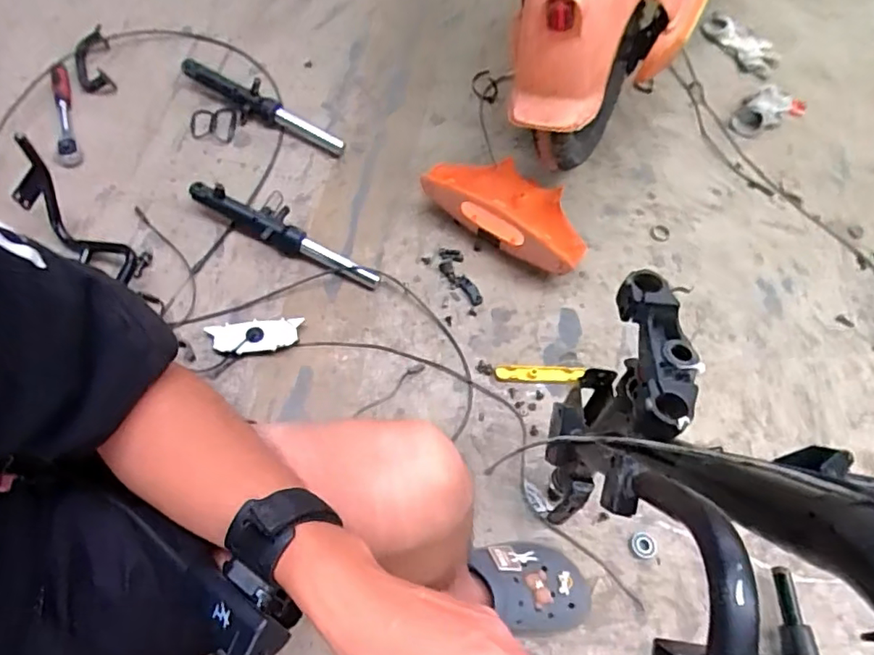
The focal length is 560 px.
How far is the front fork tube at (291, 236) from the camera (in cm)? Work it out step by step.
Opposite edges: (192, 183), (379, 279)
Physical size ≈ 35.0 cm
Size in pixels = √((379 - 192)² + (279 - 183)²) = 210 px
Distance = focal length · physical size / size in pixels = 560 · 35.0 / 210 = 93.3 cm
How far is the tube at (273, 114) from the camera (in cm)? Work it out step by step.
Opposite edges: (186, 59), (339, 157)
Physical size ≈ 33.2 cm
Size in pixels = √((339 - 186)² + (157 - 59)²) = 182 px
Distance = focal length · physical size / size in pixels = 560 · 33.2 / 182 = 102.2 cm
